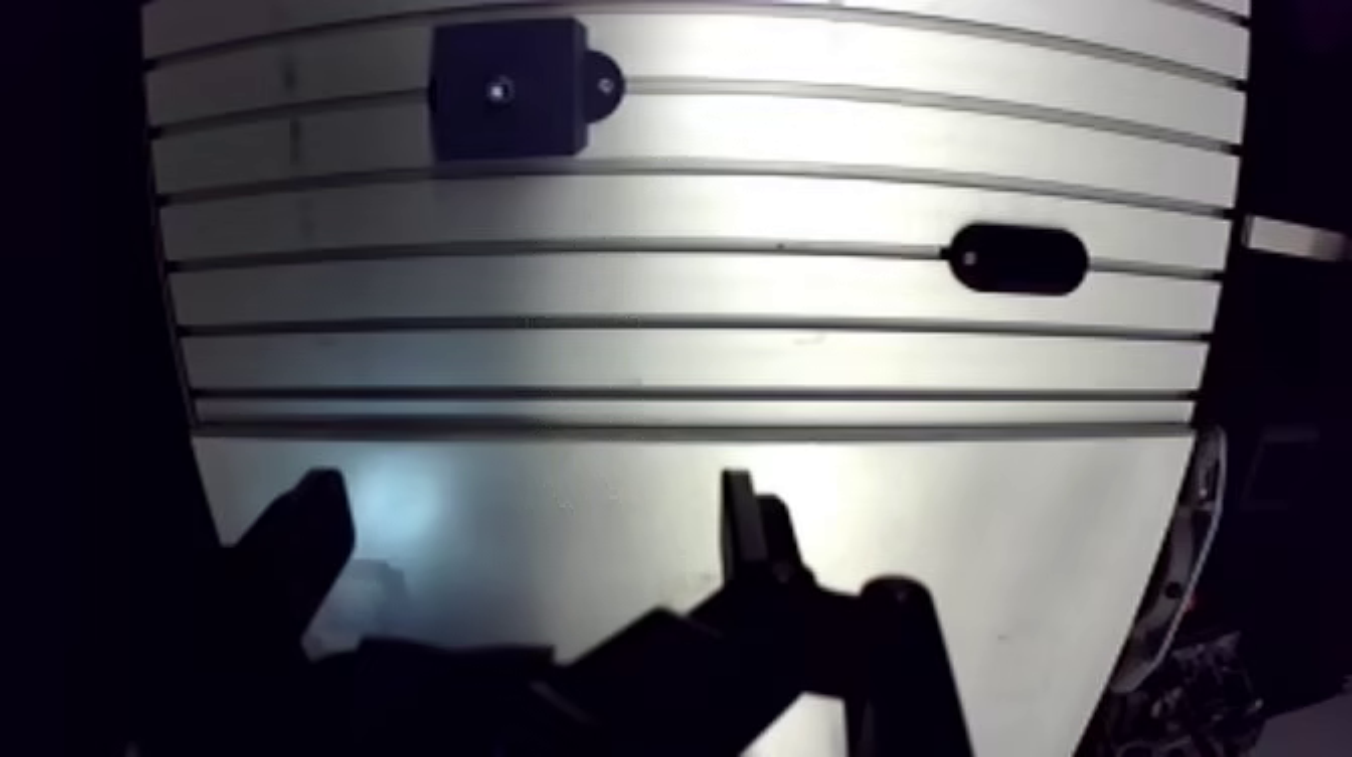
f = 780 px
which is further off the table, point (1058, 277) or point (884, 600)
It's point (884, 600).
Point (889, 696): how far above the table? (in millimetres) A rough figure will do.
Its height is 401 mm.
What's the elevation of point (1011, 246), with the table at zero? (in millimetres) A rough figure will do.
It's 17 mm up.
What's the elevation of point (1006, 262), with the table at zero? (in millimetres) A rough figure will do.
It's 23 mm up.
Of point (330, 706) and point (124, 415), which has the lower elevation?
It's point (124, 415).
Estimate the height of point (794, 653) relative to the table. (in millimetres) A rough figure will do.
Its height is 378 mm.
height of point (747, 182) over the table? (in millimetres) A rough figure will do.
Its height is 0 mm.
